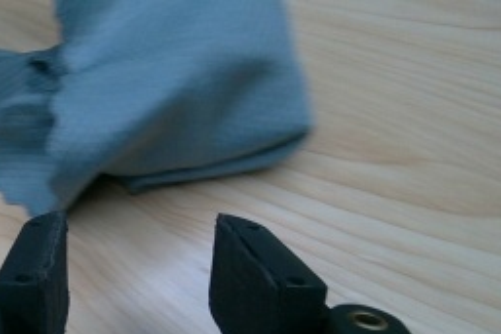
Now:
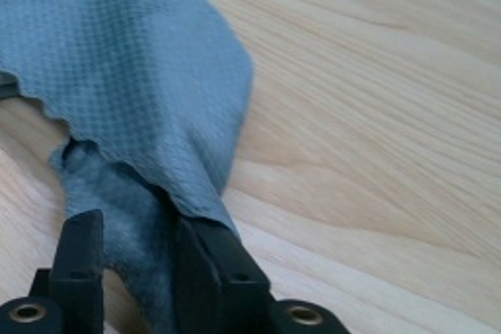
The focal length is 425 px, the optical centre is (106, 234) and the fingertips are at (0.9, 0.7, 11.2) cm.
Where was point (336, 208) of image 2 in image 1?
[465, 199]
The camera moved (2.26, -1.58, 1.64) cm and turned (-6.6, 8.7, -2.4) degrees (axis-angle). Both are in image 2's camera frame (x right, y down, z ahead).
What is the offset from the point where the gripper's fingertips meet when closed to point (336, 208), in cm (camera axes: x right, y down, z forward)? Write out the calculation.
In image 1: (465, 199)
Lens distortion: small
Without the rotation = (465, 199) rotated by (6.6, -8.7, 2.4) degrees = (372, 168)
Parallax in y = 168 − 208 = -40 px
Pixels from centre = 168 − 234 = -66 px
Depth = (focal length × move down − pixels from centre × move ahead) / parallax = (425 × (-1.58) − (-66) × 1.64) / (-40) = (-671.5 − (-108.24)) / (-40) = -563.26 / (-40) = 14.1 cm
Right of the camera = (x − centre x) × depth / focal length = (336 − 106) × 14.1 / 425 = 7.6 cm
Down from the camera = (y − centre y) × depth / focal length = (208 − 234) × 14.1 / 425 = -0.9 cm
Offset = (right, down, depth) − fingertips = (7.6, -0.9, 14.1) − (0.9, 0.7, 11.2) = (6.7, -1.6, 2.9) cm
Between the fingers? no
